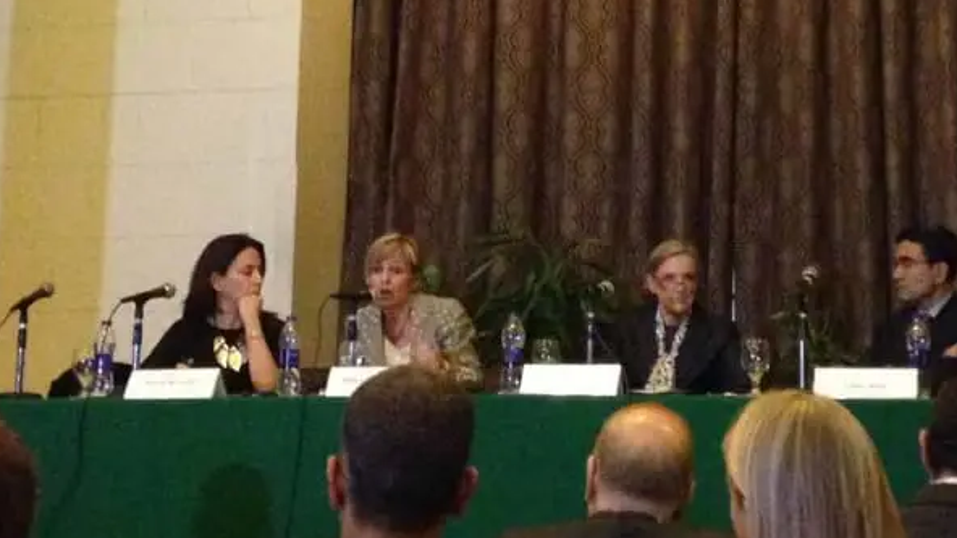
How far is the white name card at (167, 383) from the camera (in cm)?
543.8
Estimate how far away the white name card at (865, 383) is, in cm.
513.7
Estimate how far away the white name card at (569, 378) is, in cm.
528.1
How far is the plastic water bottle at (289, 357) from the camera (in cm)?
587.5
